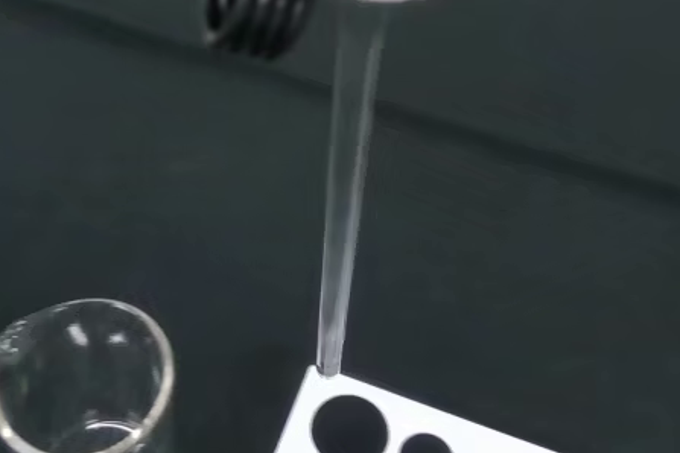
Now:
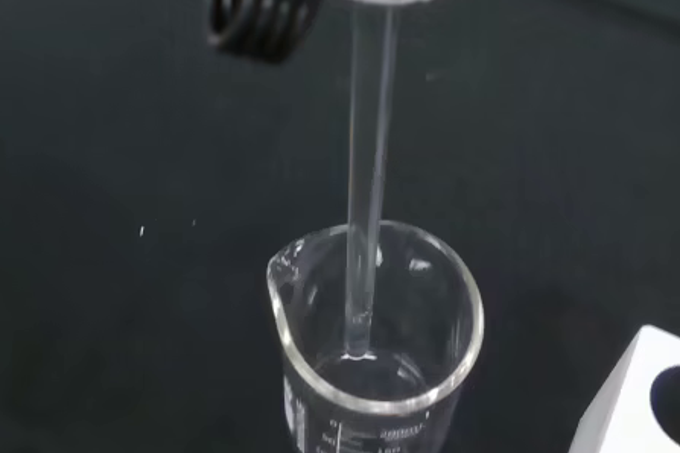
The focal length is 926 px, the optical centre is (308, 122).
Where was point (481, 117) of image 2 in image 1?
[218, 202]
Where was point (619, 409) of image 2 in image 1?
[284, 440]
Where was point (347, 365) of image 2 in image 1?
[88, 437]
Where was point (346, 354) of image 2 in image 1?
[86, 427]
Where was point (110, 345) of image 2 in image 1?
out of view
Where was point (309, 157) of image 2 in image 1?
[60, 251]
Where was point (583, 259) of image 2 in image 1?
[301, 318]
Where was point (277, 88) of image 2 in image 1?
[32, 190]
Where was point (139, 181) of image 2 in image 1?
out of view
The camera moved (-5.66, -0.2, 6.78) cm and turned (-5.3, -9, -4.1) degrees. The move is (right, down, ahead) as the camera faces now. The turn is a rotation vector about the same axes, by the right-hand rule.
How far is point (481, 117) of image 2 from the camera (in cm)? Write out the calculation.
In image 1: (218, 202)
Lens distortion: small
Corrected for the turn = (218, 202) rotated by (5.3, 9, 4.1) degrees = (361, 115)
Disparity in x = 361 − 481 = -120 px
Pixels from centre = 361 − 308 = 53 px
Depth = (focal length × move right − pixels from centre × move ahead) / disparity = (926 × (-5.66) − 53 × 6.78) / (-120) = (-5241.16 − 359.34) / (-120) = -5600.5 / (-120) = 46.7 cm
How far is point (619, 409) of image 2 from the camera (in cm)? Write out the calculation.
In image 1: (284, 440)
Lens distortion: small
Corrected for the turn = (284, 440) rotated by (5.3, 9, 4.1) degrees = (410, 351)
Disparity in x = 410 − 619 = -209 px
Pixels from centre = 410 − 308 = 102 px
Depth = (focal length × move right − pixels from centre × move ahead) / disparity = (926 × (-5.66) − 102 × 6.78) / (-209) = (-5241.16 − 691.56) / (-209) = -5932.72 / (-209) = 28.4 cm
